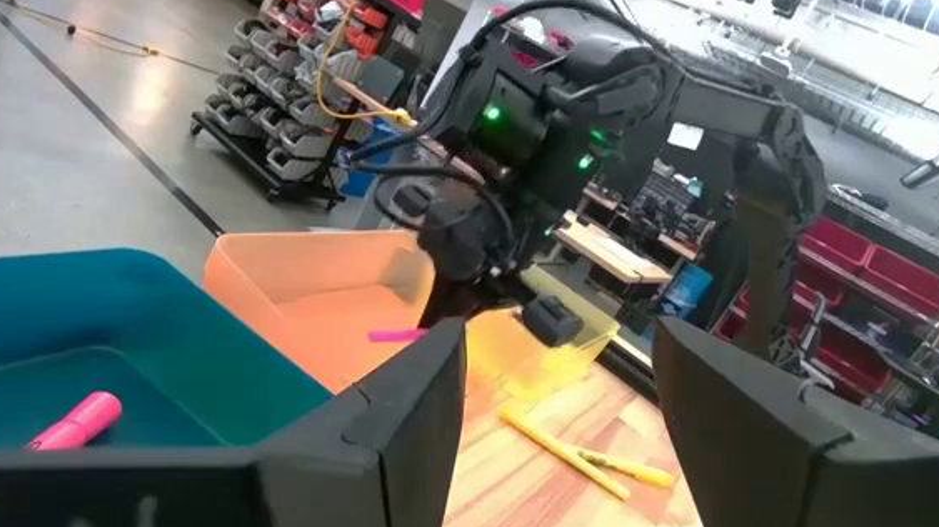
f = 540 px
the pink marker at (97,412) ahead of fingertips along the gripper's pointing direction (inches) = 4.9
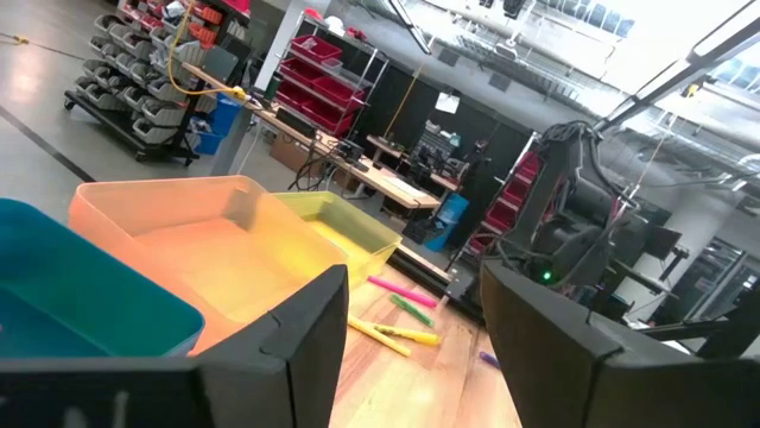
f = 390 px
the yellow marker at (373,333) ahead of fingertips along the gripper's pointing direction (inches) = 12.7
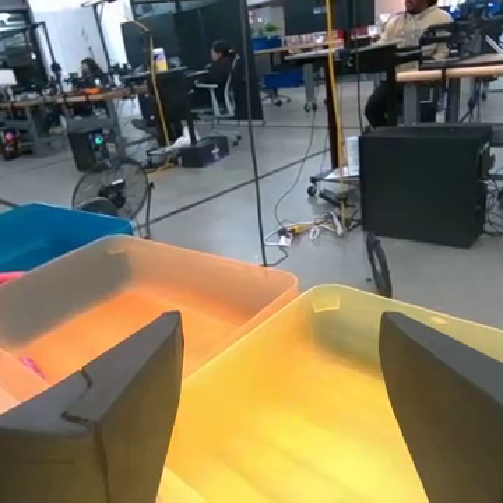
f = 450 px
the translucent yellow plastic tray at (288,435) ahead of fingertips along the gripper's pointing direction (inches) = 5.6
